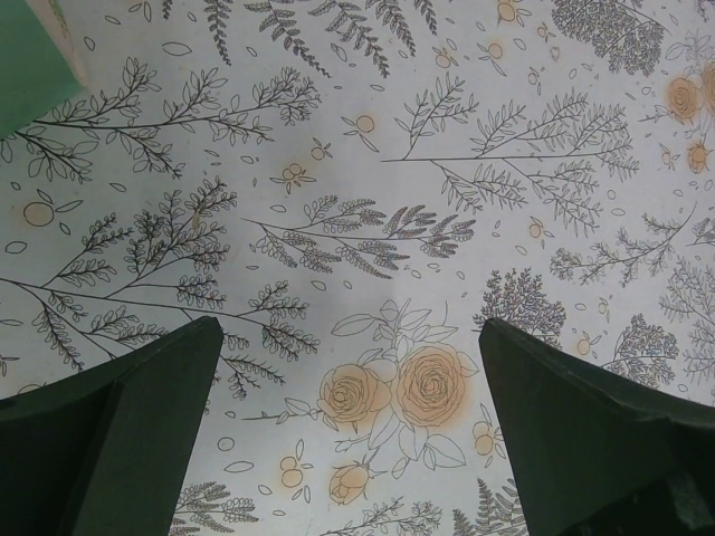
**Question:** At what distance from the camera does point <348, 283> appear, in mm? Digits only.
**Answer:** 194

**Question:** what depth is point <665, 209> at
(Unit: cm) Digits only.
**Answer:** 26.9

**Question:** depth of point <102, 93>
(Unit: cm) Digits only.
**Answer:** 16.2

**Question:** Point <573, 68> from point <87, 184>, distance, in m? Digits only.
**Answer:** 0.254

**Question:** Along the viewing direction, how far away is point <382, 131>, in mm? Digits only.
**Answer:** 202

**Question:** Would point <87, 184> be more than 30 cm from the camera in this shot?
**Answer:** no

